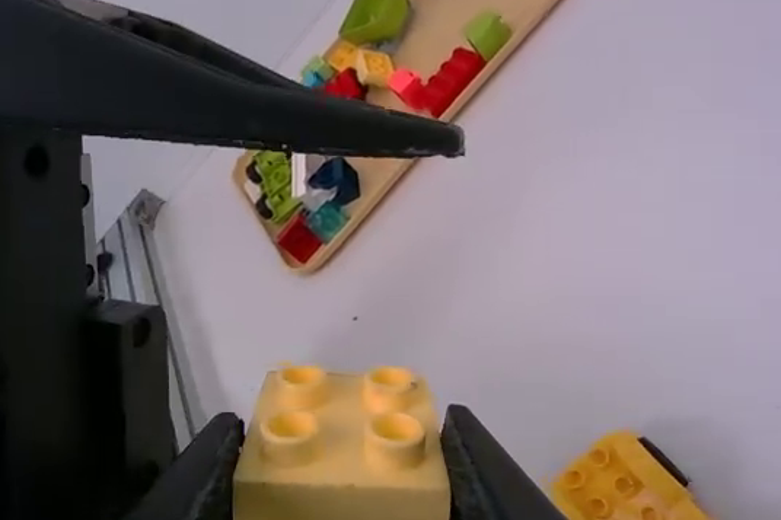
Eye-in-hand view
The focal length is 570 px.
1. fingers to the yellow block located at (341, 459) how far
(in meters) Return JSON.
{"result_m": 0.009}
